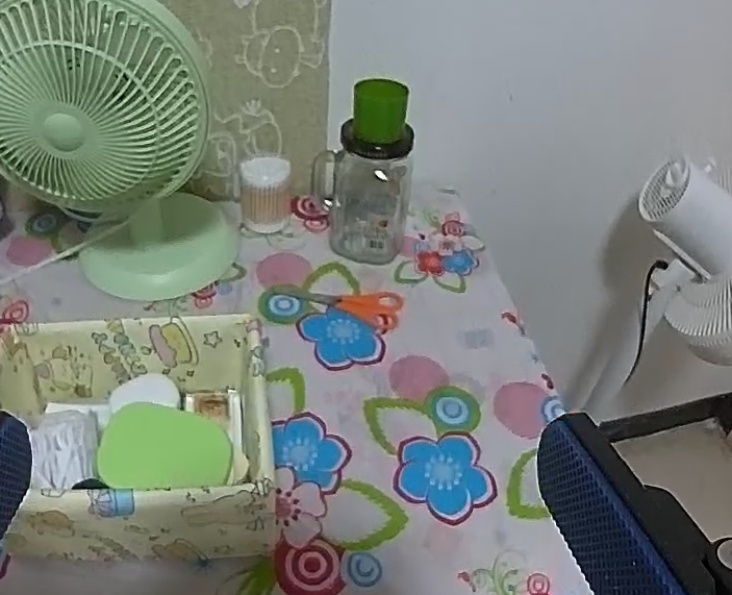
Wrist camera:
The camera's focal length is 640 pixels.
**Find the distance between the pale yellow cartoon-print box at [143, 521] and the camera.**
35.8 cm

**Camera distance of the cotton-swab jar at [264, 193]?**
67.0 cm

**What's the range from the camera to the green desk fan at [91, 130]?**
43.5 cm

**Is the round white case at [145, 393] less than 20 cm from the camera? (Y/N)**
N

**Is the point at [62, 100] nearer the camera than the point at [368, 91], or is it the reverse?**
the point at [62, 100]

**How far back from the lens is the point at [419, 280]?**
66.5 cm

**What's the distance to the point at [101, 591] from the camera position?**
38.6 cm

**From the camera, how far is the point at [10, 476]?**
9.6 cm

